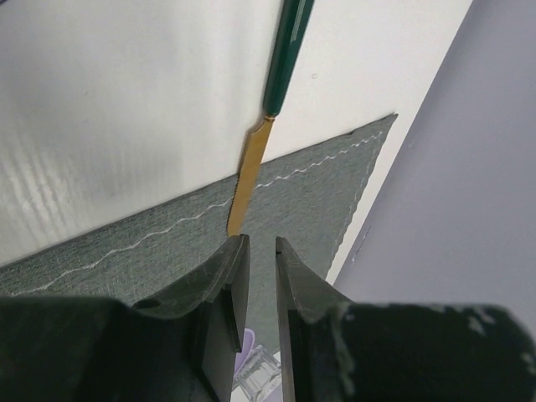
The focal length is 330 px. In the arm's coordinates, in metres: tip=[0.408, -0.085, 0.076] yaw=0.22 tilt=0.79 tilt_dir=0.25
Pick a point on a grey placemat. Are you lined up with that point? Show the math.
Grey placemat: at (306, 197)
Spot straight below the gripper: (178, 167)
Offset right in the image ≈ 0.116 m
Offset up in the image ≈ -0.115 m
Image right, in the arm's axes = (cos(yaw), sin(yaw)) = (cos(0.22), sin(0.22)) = (0.976, 0.218)
Image up, in the arm's axes = (-sin(yaw), cos(yaw)) = (-0.218, 0.976)
Move = offset right * image right + offset up * image up = 0.116 * (0.976, 0.218) + (-0.115) * (-0.218, 0.976) = (0.138, -0.087) m
New position = tip + move = (0.408, -0.085) + (0.138, -0.087) = (0.546, -0.172) m
Length of the move = sqrt(0.138^2 + (-0.087)^2) = 0.163 m
Lined up (within 0.02 m)? 0.163 >= 0.02, so no
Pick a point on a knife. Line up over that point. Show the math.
Knife: at (293, 20)
Spot straight below the gripper: (178, 167)
Offset right in the image ≈ 0.082 m
Offset up in the image ≈ 0.055 m
Image right, in the arm's axes = (cos(yaw), sin(yaw)) = (cos(0.22), sin(0.22)) = (0.976, 0.218)
Image up, in the arm's axes = (-sin(yaw), cos(yaw)) = (-0.218, 0.976)
Move = offset right * image right + offset up * image up = 0.082 * (0.976, 0.218) + 0.055 * (-0.218, 0.976) = (0.068, 0.072) m
New position = tip + move = (0.408, -0.085) + (0.068, 0.072) = (0.476, -0.013) m
Length of the move = sqrt(0.068^2 + 0.072^2) = 0.099 m
Already lined up (within 0.02 m)? 0.099 >= 0.02, so no
